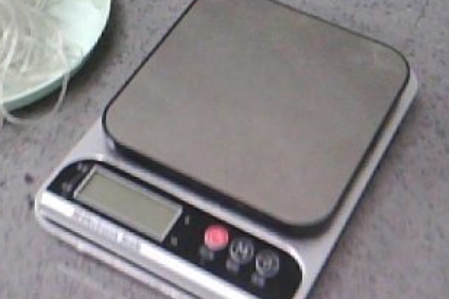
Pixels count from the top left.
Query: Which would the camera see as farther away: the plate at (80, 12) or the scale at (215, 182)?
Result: plate
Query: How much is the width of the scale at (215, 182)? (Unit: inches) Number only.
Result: 5.5
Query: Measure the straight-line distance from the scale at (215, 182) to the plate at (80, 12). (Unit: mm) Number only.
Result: 175
